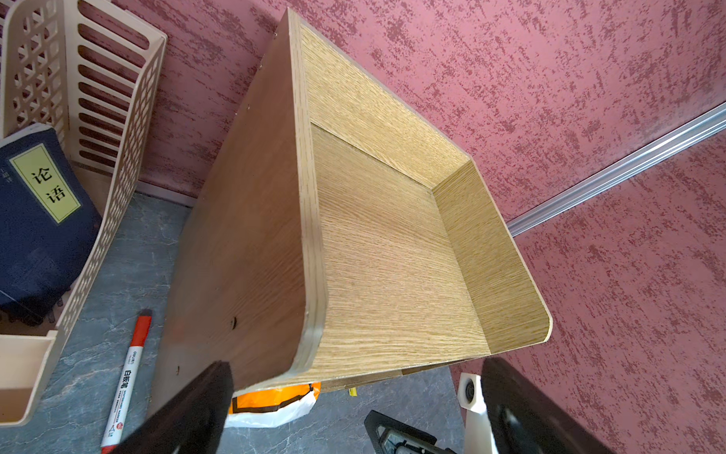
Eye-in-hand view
Tell me how far into the scene pixel column 207, row 72 sits, measured from the camera. Measure in inches.
13.7 in
How far is pixel column 207, row 72 from pixel column 74, row 264 in inches?
11.6 in
In three-dimensional space, how far apart are pixel column 172, row 101 and pixel column 251, row 175 in inches?
11.6 in
What distance is pixel column 74, row 264 from the camera at in inches?
13.3 in
